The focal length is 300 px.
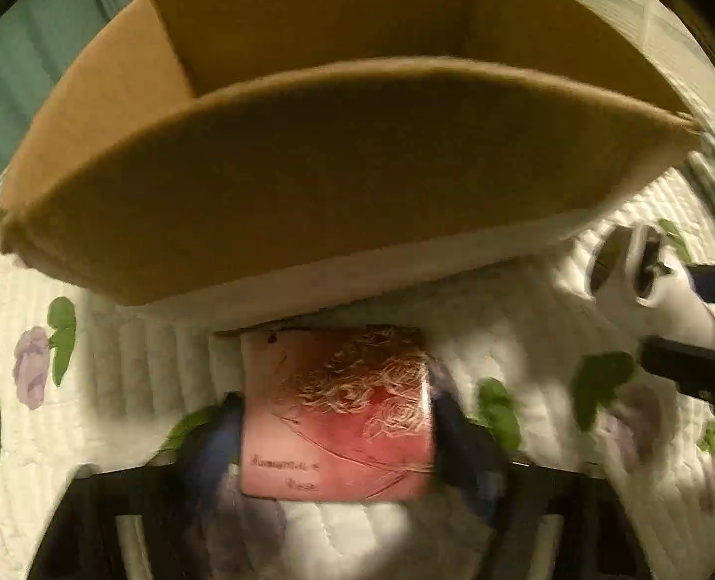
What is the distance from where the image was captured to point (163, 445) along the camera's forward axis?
8.7cm

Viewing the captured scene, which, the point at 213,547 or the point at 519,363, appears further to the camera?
the point at 519,363

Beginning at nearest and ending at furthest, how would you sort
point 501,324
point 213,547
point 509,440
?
point 213,547, point 509,440, point 501,324

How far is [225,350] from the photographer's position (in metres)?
0.107

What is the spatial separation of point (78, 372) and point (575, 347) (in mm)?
227

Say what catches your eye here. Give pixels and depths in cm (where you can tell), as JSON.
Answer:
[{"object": "pink tin", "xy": [338, 414], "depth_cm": 9.6}, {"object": "cardboard box", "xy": [331, 177]}]

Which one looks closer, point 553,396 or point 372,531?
point 372,531

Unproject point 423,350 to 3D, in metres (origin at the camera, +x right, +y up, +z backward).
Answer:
(0.024, -0.022, -0.107)

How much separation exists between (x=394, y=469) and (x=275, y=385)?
0.050 m

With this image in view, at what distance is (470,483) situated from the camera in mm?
68

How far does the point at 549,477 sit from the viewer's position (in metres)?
0.060

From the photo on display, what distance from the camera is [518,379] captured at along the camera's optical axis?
4.16 inches

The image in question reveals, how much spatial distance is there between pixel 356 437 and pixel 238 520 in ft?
0.174

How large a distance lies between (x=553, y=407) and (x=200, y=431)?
0.131m

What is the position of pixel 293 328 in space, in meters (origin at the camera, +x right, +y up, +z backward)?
(-0.023, -0.014, -0.109)

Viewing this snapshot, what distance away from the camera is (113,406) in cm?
8.8

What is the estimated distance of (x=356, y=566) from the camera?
6.9cm

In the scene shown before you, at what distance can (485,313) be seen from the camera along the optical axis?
0.383ft
